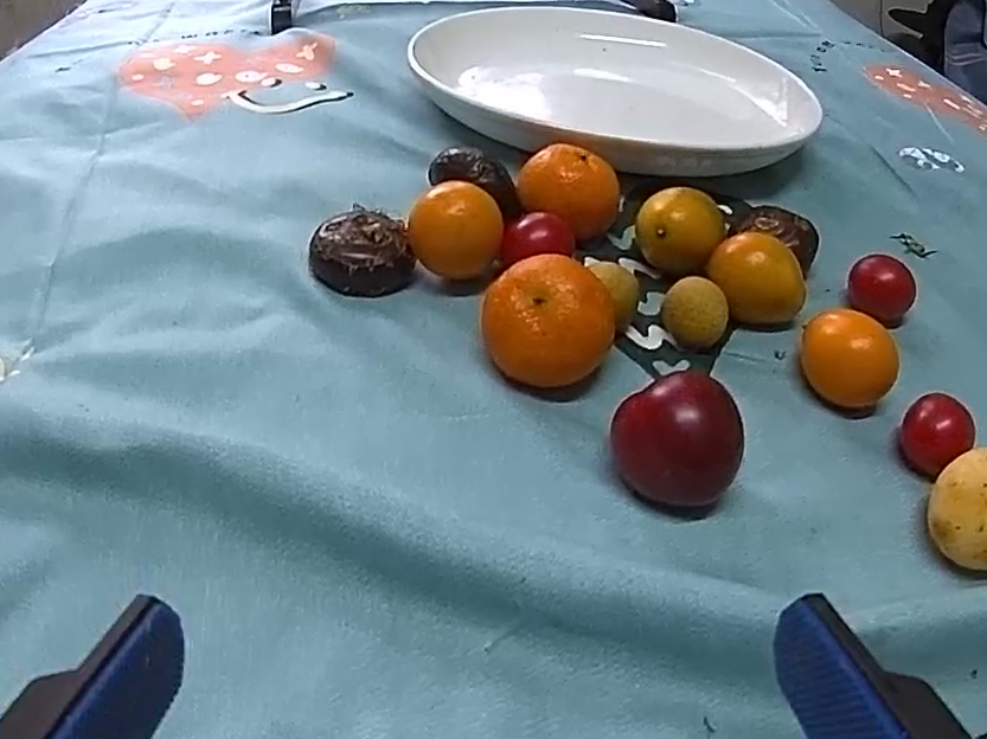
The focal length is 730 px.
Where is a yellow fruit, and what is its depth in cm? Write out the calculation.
Location: (678, 225)
Edges: (643, 203), (711, 253)
Span in pixels = sqrt((711 - 643)**2 + (253 - 203)**2) = 84 px
True span ~ 3.4 cm
Depth = focal length * true span / span in pixels = 730 * 3.4 / 84 = 29.5 cm
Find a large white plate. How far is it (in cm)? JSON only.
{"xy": [658, 96], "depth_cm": 44.2}
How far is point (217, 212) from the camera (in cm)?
31.7
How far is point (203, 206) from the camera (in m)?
0.32
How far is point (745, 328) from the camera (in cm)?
27.8
